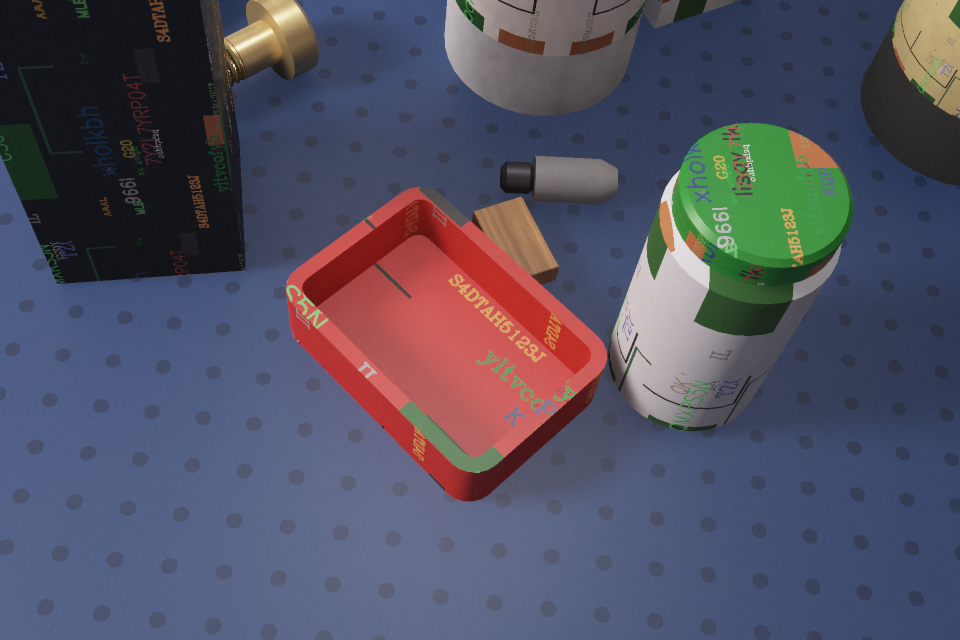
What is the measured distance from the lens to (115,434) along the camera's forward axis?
1.490 feet

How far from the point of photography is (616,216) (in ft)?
1.712

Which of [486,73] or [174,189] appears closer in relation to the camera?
[174,189]

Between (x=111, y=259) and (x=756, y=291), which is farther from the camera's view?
(x=111, y=259)

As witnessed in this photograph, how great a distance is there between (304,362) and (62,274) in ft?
0.336

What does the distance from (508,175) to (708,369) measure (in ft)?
0.443

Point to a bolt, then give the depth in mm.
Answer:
[272, 41], 521 mm

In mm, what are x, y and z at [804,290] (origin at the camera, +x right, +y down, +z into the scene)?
(104, -9, 384)

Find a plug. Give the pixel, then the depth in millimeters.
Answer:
(561, 179), 507 millimeters

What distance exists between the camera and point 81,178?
42.6 centimetres

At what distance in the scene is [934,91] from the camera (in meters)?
0.511

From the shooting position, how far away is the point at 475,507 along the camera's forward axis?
451 millimetres

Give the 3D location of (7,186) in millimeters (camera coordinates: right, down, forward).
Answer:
(-198, -56, 505)

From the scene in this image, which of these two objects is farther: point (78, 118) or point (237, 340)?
point (237, 340)

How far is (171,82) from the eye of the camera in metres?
0.389

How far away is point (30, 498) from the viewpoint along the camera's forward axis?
0.439 m

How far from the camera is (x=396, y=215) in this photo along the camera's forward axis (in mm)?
480

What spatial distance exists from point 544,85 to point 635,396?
0.495ft

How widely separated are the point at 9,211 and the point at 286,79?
0.432ft
